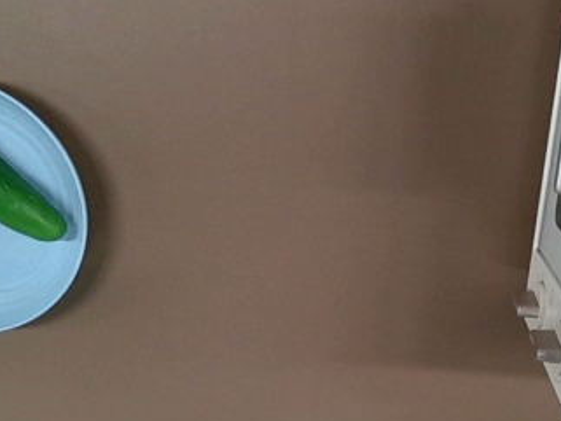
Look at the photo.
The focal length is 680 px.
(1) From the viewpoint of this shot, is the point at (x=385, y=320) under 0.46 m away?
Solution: No.
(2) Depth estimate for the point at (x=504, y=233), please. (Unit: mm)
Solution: 569 mm.
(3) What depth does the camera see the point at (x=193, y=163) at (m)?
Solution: 0.590 m.
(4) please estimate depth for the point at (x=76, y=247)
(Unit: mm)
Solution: 605 mm.
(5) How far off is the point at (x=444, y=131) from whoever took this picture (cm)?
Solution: 55.4 cm.
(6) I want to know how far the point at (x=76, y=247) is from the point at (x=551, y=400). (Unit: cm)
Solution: 45.1 cm.
